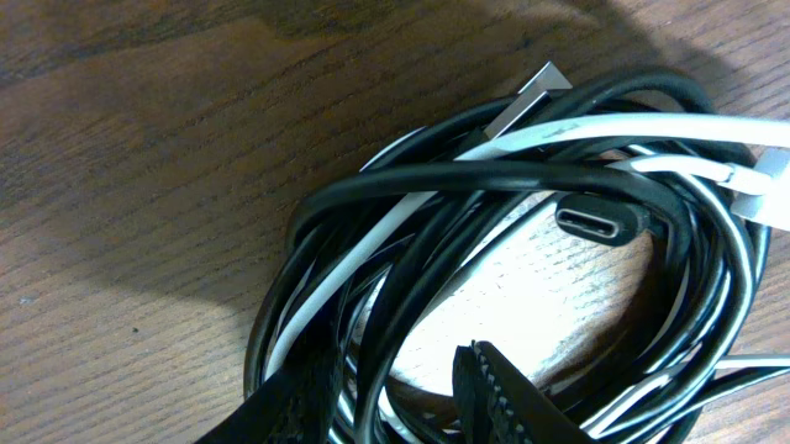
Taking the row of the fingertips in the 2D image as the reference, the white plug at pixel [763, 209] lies above it.
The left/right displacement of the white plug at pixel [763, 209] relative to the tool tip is 7.2 cm right.
